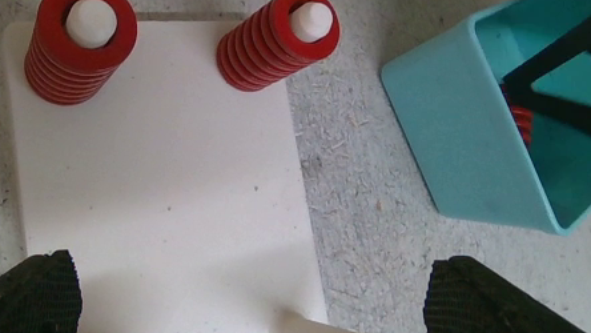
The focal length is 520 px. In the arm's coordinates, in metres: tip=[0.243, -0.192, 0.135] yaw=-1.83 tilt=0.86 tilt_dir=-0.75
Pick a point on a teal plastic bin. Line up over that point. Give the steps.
Teal plastic bin: pixel (481, 171)
Spot straight below the gripper: (115, 270)
Offset right in the picture ≈ 0.169 m
Offset up in the picture ≈ 0.044 m
Picture right, in the arm's axes = (cos(yaw), sin(yaw)) = (cos(-1.83), sin(-1.83)) = (-0.256, -0.967)
Picture up, in the arm's axes = (-sin(yaw), cos(yaw)) = (0.967, -0.256)
Move = offset right × picture right + offset up × picture up = 0.169 × (-0.256, -0.967) + 0.044 × (0.967, -0.256) = (-0.001, -0.175) m
Goal = tip + move = (0.243, -0.192) + (-0.001, -0.175) = (0.242, -0.367) m
Distance to move = √((-0.001)² + (-0.175)²) = 0.175 m
Lined up before the move (within 0.02 m)? 0.175 ≥ 0.02, so no
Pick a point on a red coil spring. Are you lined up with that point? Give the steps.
Red coil spring: pixel (262, 51)
Spot straight below the gripper: (115, 270)
Offset right in the picture ≈ 0.041 m
Offset up in the picture ≈ 0.080 m
Picture right, in the arm's axes = (cos(yaw), sin(yaw)) = (cos(-1.83), sin(-1.83)) = (-0.256, -0.967)
Picture up, in the arm's axes = (-sin(yaw), cos(yaw)) = (0.967, -0.256)
Move = offset right × picture right + offset up × picture up = 0.041 × (-0.256, -0.967) + 0.080 × (0.967, -0.256) = (0.067, -0.060) m
Goal = tip + move = (0.243, -0.192) + (0.067, -0.060) = (0.310, -0.252) m
Distance to move = √(0.067² + (-0.060)²) = 0.090 m
Lined up (within 0.02 m)? 0.090 ≥ 0.02, so no
